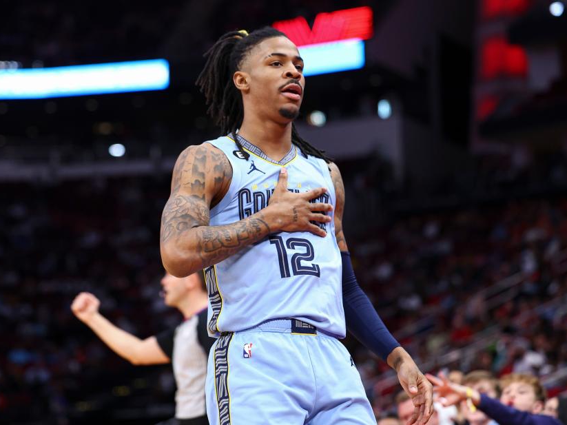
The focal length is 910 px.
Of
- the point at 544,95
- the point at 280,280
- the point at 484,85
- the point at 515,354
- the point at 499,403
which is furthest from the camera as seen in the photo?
the point at 484,85

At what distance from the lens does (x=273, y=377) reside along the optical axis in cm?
294

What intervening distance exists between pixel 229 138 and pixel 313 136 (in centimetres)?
2344

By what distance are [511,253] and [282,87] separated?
597 inches

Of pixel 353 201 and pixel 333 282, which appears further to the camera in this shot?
pixel 353 201

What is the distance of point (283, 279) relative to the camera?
3043mm

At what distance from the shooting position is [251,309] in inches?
119

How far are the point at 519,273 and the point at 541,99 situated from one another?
7.46m

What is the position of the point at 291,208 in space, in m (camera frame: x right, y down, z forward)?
(0.03, -0.01, 3.04)

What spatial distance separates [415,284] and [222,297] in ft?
49.9

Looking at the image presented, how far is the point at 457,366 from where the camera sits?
12378 mm

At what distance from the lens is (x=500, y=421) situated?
16.3 ft

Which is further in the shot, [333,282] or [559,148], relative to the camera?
[559,148]

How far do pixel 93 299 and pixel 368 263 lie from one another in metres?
15.9

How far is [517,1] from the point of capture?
83.9 ft

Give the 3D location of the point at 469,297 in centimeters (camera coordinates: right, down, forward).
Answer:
(333, 153, 1633)

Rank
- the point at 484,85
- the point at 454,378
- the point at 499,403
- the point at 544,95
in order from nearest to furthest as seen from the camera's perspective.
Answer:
the point at 499,403
the point at 454,378
the point at 544,95
the point at 484,85

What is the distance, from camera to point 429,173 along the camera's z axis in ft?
86.2

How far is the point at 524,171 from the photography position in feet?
69.1

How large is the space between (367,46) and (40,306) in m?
10.9

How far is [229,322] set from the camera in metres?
3.06

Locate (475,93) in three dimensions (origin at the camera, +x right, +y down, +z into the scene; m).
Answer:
(5.68, -3.53, 26.94)

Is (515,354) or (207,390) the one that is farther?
(515,354)
